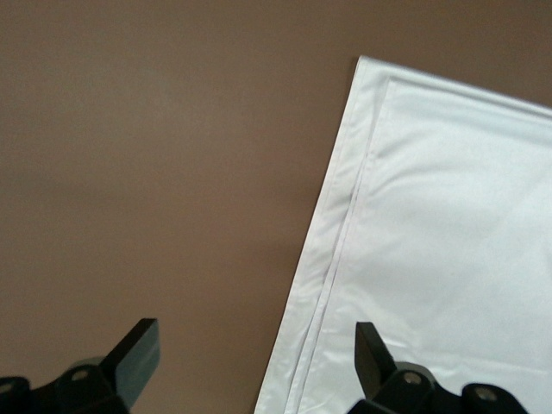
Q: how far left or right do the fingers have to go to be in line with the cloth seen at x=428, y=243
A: 21.6 centimetres right
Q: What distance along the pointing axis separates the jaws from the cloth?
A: 29.6 centimetres
